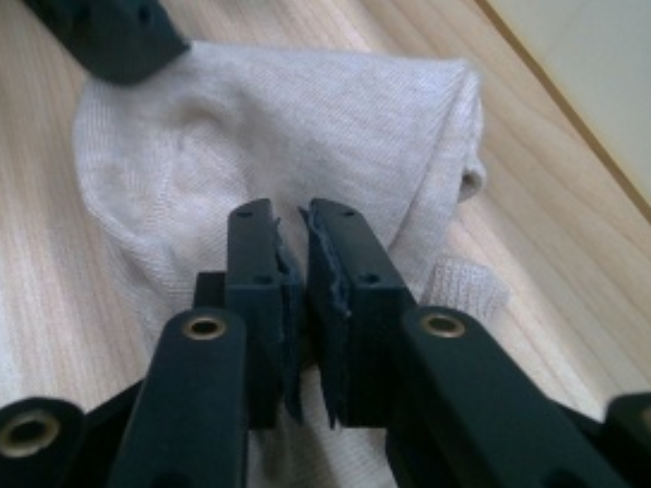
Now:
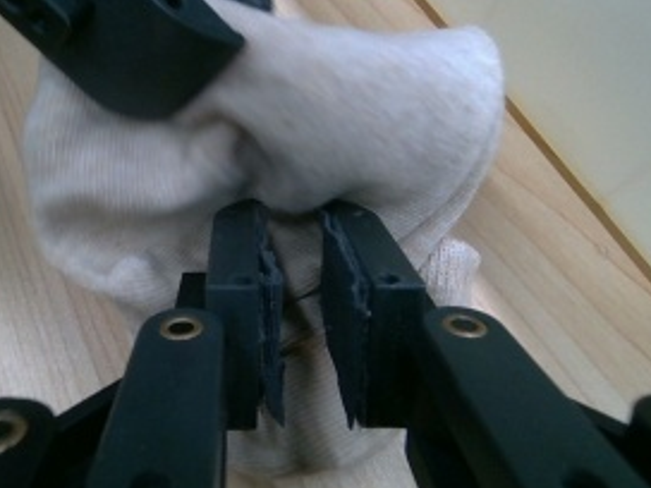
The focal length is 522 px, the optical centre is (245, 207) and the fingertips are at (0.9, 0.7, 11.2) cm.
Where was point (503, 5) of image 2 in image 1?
[581, 21]
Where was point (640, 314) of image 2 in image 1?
out of view
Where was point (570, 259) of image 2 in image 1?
[634, 282]
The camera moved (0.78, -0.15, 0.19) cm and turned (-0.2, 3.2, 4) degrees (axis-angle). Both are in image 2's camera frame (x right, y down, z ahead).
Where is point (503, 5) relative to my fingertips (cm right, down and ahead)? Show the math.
Same point in image 1: (581, 21)
Lens distortion: small
Corrected for the turn = (581, 21) rotated by (0.2, -3.2, -4) degrees = (528, 4)
Disparity in x = 528 - 503 = 25 px
Pixels from centre = 528 - 245 = 283 px
Depth = (focal length * move right - pixels from centre * move ahead) / disparity = (522 * 0.78 - 283 * 0.19) / 25 = (407.16 - 53.77) / 25 = 353.39 / 25 = 14.1 cm
Right of the camera = (x - centre x) * depth / focal length = (503 - 245) * 14.1 / 522 = 7.0 cm
Down from the camera = (y - centre y) * depth / focal length = (5 - 207) * 14.1 / 522 = -5.5 cm
From the fingertips = (right, down, depth) - fingertips = (7.0, -5.5, 14.1) - (0.9, 0.7, 11.2) = (6.1, -6.2, 2.9) cm
If I closed now, would that point be between the fingertips? no
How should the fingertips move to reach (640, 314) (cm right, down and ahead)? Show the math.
Same point in image 1: out of view, so can't triangulate
Estimated depth: about 12.5 cm
Right of the camera = (x - centre x) * depth / focal length = (640 - 245) * 12.5 / 522 = 9.5 cm
Down from the camera = (y - centre y) * depth / focal length = (314 - 207) * 12.5 / 522 = 2.6 cm
From the fingertips = (right, down, depth) - fingertips = (9.5, 2.6, 12.5) - (0.9, 0.7, 11.2) = (8.6, 1.9, 1.3) cm
If I closed now, would that point be between the fingertips? no
